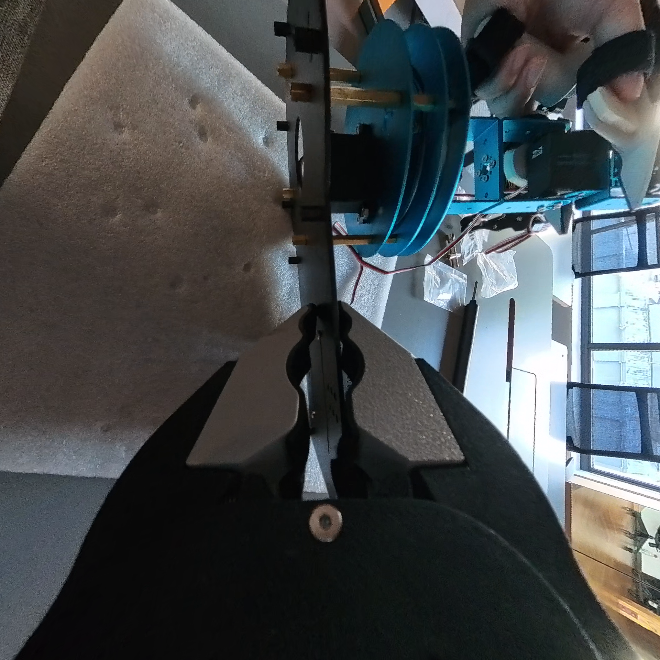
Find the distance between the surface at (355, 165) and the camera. Roughly 140 mm.
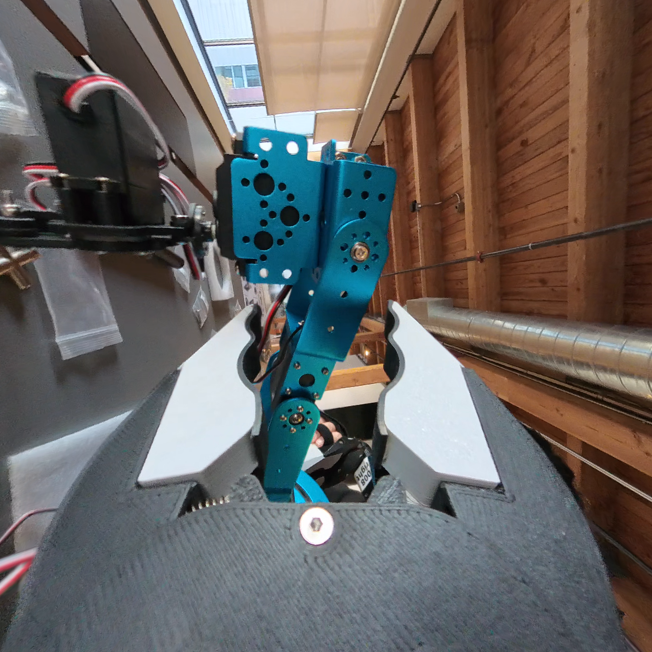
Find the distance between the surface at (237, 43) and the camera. Roughly 3778 mm.
